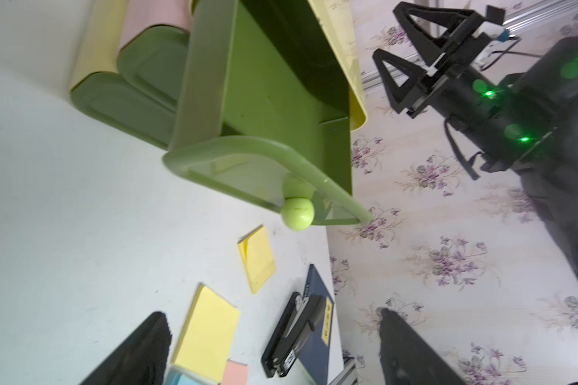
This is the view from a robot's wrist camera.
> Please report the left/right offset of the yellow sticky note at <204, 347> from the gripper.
Left by 3.5 inches.
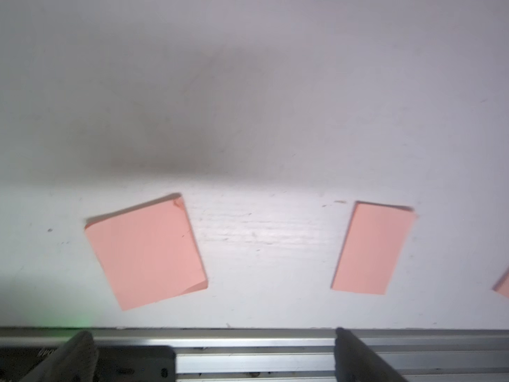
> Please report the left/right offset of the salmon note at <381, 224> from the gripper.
Right by 5.4 inches.
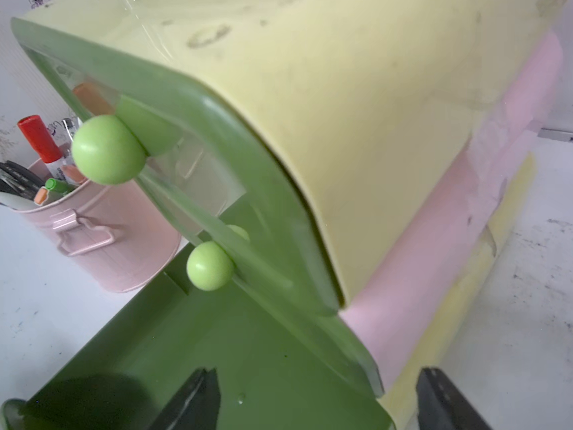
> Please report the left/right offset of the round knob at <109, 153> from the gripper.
Left by 2.8 inches.
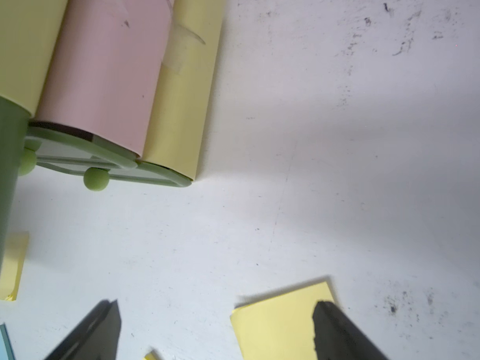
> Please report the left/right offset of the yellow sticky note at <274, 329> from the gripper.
Right by 1.9 inches.
